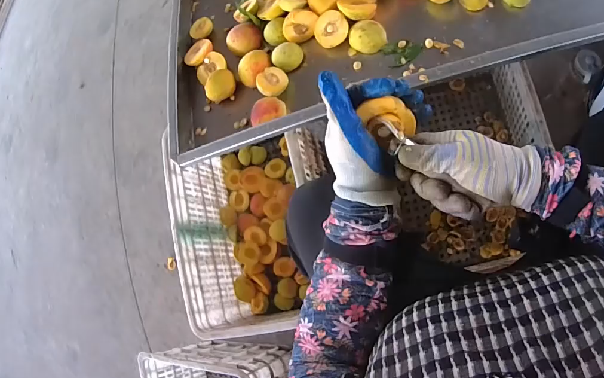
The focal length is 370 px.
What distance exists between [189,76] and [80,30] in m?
1.996

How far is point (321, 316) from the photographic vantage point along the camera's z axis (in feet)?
1.230

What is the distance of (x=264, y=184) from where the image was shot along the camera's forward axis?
1.060 m

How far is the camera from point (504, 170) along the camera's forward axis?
0.295 meters

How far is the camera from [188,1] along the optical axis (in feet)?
2.664

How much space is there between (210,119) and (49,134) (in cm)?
181.4

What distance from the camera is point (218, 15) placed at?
78.1 centimetres

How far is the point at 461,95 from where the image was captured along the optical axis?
3.046 feet

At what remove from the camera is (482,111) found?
2.948 ft

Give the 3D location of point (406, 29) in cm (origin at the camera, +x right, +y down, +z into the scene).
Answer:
(17.8, -28.1, 59.0)

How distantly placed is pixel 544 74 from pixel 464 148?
77.9 cm

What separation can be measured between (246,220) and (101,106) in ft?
3.688

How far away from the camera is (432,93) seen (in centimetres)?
97.9

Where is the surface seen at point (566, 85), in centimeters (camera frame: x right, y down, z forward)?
(67.1, -25.7, 73.7)

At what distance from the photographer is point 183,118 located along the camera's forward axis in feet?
2.291

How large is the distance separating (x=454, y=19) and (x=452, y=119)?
416 mm

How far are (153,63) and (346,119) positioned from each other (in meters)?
1.388

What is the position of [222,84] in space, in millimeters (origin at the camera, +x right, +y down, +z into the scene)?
(-155, -193, 669)
